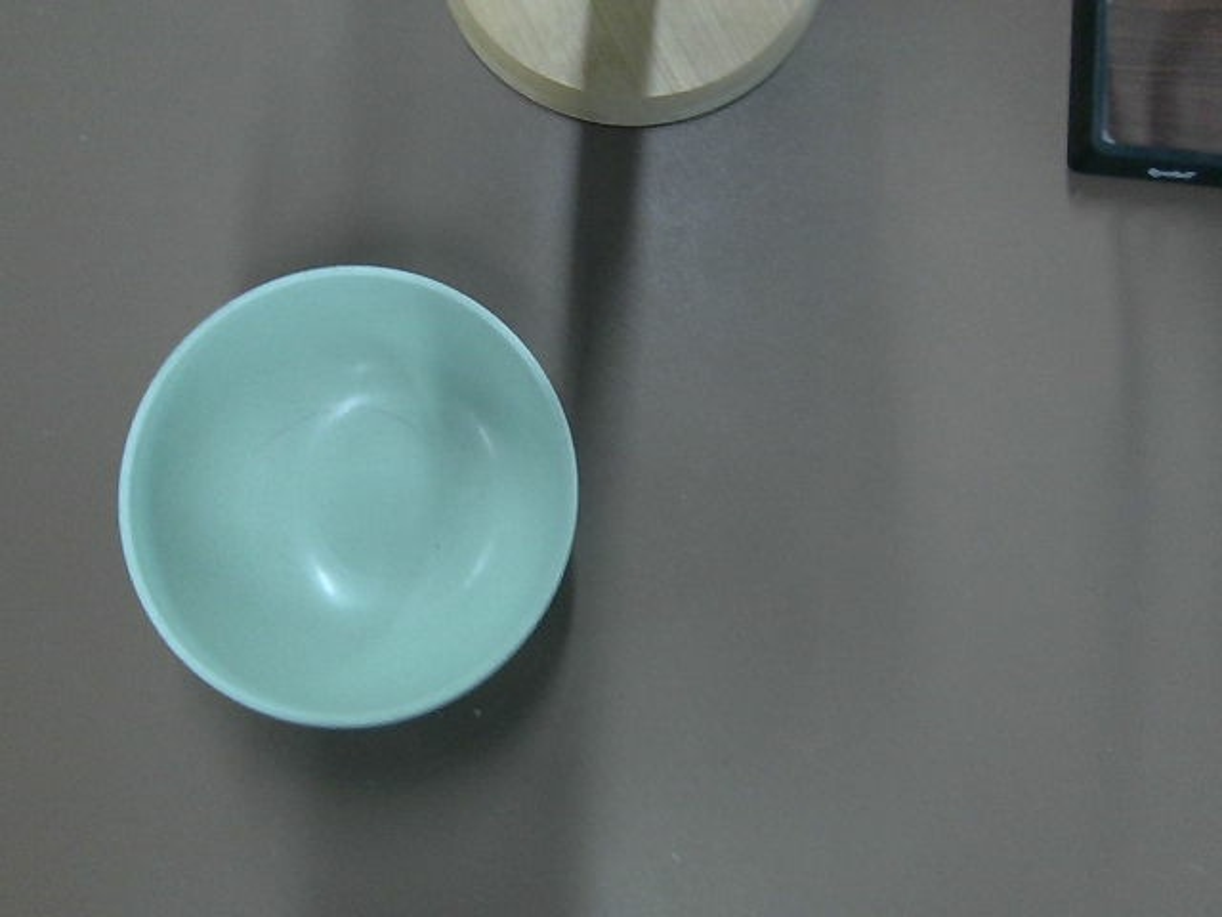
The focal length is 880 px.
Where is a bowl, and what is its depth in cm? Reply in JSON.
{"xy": [350, 472], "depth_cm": 31.1}
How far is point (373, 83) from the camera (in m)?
0.34
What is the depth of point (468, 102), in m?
0.34
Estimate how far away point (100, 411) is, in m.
0.32
